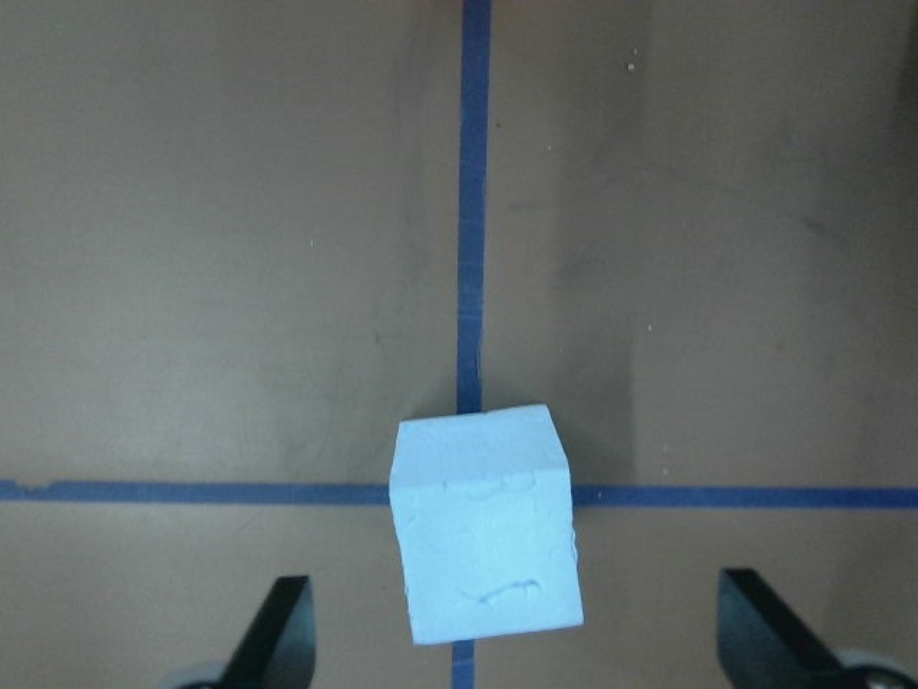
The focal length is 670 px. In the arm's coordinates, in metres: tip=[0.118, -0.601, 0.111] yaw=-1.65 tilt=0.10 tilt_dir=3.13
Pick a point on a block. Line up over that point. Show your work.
Block: pixel (479, 481)
Spot straight below the gripper: (497, 484)
Gap right in the picture ≈ -0.006 m
Gap up in the picture ≈ 0.001 m
Picture right, in the arm's axes = (cos(yaw), sin(yaw)) = (cos(-1.65), sin(-1.65)) = (-0.079, -0.997)
Picture up, in the arm's axes = (-sin(yaw), cos(yaw)) = (0.997, -0.079)
Move = gap right * picture right + gap up * picture up = -0.006 * (-0.079, -0.997) + 0.001 * (0.997, -0.079) = (0.001, 0.006) m
New position = tip + move = (0.118, -0.601) + (0.001, 0.006) = (0.119, -0.595) m
Length of the move = sqrt(0.001^2 + 0.006^2) = 0.006 m
Lined up already (within 0.02 m)? 0.006 < 0.02, so yes
